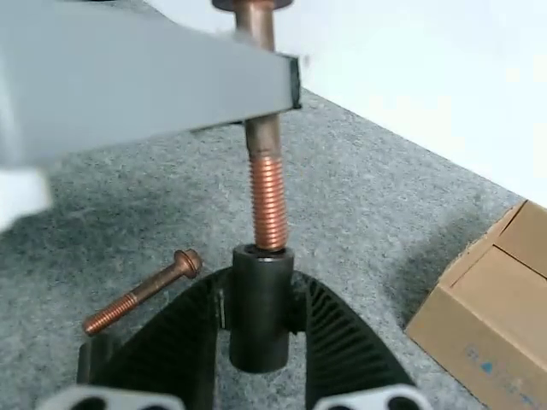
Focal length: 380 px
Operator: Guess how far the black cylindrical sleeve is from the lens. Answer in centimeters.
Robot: 11.1 cm
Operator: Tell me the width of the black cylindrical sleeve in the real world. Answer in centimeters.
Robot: 1.7 cm
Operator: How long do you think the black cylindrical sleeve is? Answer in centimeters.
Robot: 3.6 cm
